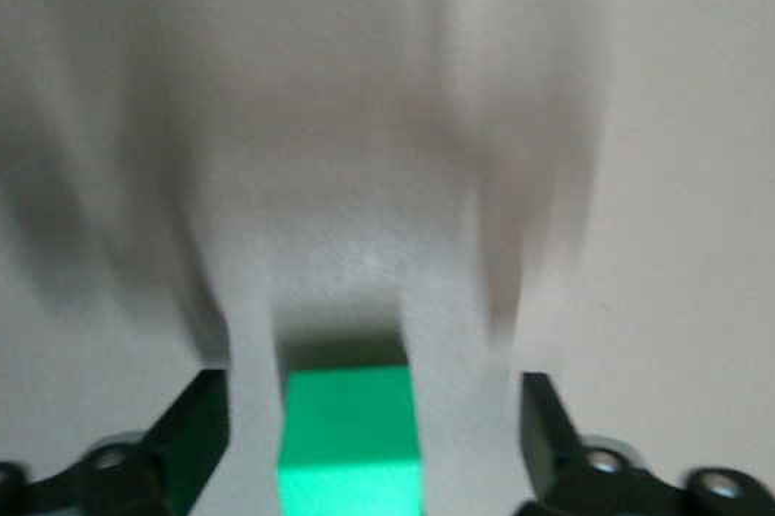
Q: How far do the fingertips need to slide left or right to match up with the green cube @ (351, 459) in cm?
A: left 0.3 centimeters
